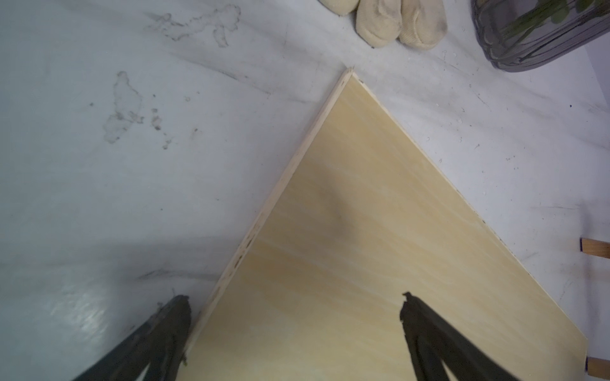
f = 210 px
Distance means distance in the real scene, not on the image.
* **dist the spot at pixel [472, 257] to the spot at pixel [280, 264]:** 175 millimeters
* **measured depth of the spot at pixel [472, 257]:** 184 millimeters
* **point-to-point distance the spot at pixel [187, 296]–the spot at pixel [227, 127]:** 76 millimeters
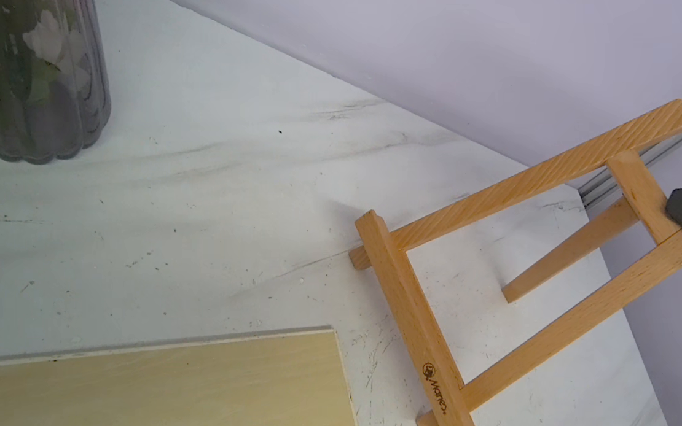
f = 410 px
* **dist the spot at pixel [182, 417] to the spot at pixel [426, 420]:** 192 millimeters
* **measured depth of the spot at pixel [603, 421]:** 440 millimeters
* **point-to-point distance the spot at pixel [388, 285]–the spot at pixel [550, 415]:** 249 millimeters
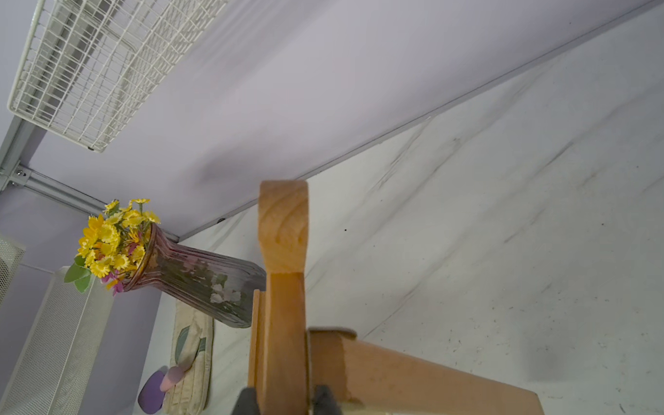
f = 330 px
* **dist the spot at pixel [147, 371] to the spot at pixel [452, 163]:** 712 millimeters
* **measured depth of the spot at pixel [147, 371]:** 661 millimeters
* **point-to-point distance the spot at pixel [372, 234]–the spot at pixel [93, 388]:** 669 millimeters
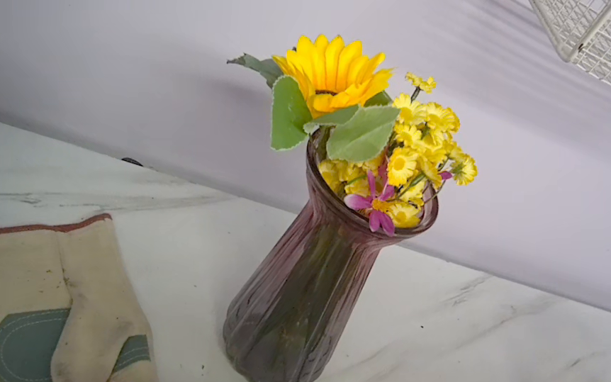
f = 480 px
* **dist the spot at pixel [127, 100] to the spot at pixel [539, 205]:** 525 millimeters
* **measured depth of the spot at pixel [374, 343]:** 505 millimeters
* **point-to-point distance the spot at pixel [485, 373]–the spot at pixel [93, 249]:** 444 millimeters
